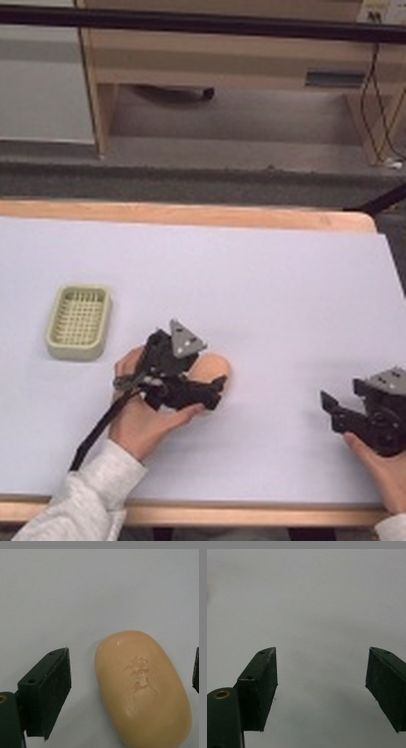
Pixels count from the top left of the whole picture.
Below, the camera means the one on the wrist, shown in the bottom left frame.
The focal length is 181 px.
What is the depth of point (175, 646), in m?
0.166
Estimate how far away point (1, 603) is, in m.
0.187
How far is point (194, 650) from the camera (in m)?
0.164
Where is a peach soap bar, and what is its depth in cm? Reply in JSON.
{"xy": [142, 686], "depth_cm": 12.1}
